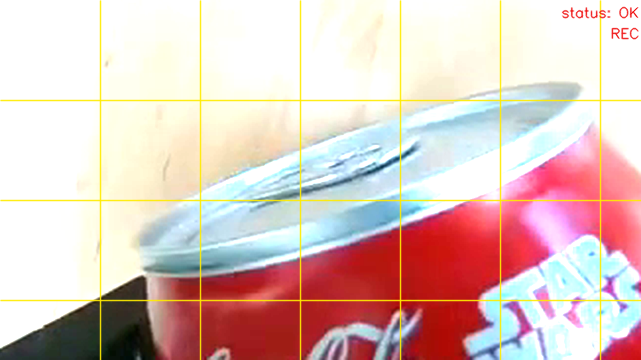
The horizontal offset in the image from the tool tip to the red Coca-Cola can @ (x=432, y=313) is 0.007 m left.
